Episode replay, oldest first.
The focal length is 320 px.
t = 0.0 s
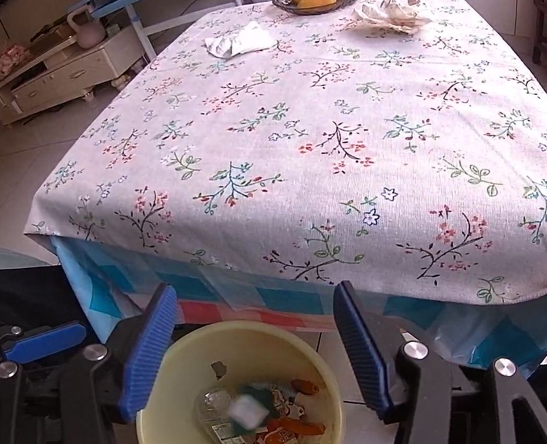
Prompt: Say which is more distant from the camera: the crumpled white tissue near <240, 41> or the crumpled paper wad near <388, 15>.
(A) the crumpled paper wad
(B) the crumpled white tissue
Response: (B)

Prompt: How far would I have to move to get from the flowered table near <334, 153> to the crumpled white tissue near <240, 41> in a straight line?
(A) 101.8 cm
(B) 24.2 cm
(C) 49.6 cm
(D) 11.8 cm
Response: (B)

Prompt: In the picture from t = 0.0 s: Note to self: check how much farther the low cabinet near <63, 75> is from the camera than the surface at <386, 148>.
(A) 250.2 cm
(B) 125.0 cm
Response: (B)

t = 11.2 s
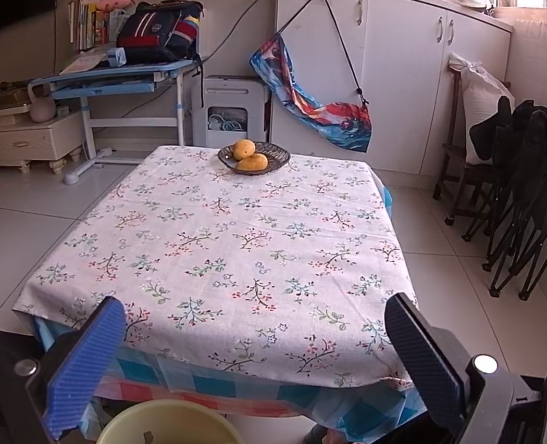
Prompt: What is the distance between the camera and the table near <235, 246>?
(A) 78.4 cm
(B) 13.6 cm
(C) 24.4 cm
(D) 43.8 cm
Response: (D)

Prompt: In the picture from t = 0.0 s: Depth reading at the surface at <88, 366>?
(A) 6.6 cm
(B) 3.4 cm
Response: (A)

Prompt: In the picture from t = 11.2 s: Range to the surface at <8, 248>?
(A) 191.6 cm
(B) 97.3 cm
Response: (B)

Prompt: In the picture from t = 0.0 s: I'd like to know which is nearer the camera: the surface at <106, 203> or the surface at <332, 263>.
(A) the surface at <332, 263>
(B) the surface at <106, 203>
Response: (A)

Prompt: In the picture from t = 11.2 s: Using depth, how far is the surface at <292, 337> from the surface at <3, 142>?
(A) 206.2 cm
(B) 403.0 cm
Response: (A)

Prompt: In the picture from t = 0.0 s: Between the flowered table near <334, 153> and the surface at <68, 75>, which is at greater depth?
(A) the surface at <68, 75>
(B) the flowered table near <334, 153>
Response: (A)

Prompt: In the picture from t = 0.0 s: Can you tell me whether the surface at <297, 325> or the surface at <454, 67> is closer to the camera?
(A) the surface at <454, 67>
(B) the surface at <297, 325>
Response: (A)

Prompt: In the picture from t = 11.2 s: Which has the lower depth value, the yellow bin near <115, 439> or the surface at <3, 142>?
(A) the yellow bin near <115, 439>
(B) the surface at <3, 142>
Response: (A)

